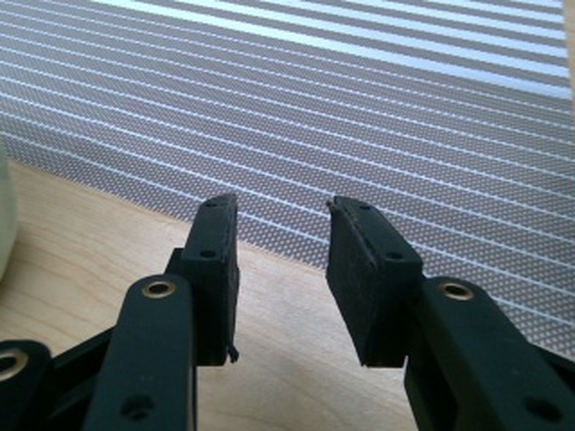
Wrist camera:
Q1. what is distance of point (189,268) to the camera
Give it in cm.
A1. 7.2 centimetres.

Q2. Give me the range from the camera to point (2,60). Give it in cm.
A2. 22.6 centimetres.

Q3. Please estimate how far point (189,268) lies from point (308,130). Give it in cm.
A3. 14.2 centimetres.

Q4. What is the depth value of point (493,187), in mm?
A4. 184 millimetres.

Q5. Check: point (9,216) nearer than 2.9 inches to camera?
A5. No.

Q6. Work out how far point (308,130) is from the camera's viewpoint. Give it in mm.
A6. 201 millimetres.

